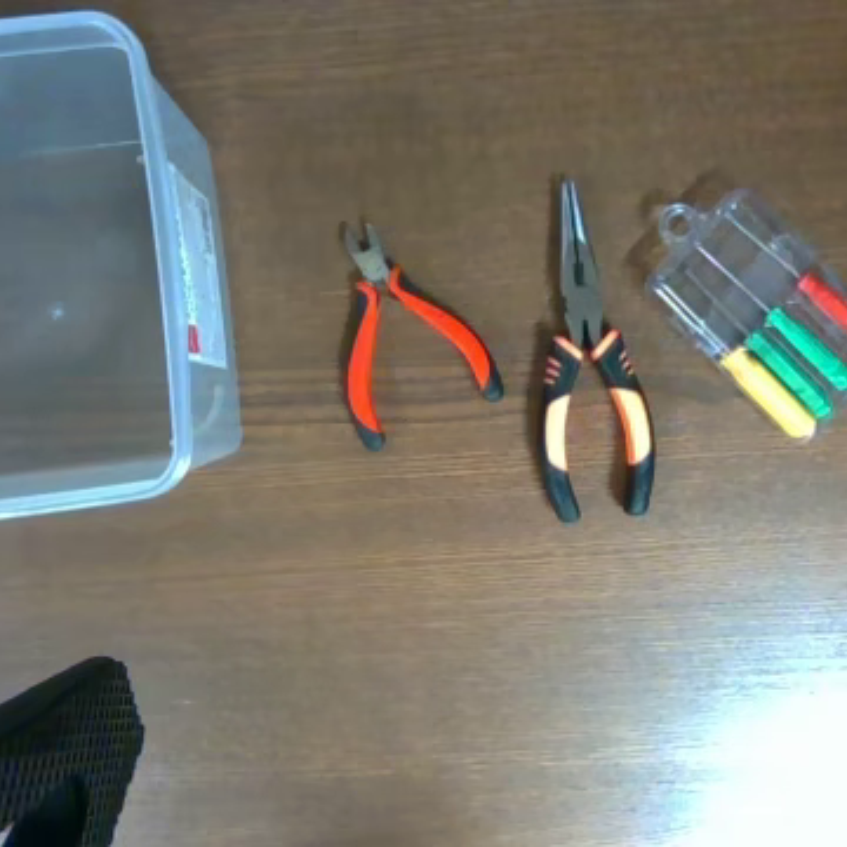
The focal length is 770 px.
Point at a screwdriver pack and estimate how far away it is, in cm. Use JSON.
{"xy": [761, 307], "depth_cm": 38.4}
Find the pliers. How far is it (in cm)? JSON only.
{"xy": [589, 337], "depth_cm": 38.0}
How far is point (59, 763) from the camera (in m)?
0.08
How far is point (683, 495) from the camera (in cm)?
39.2
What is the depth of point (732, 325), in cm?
38.4
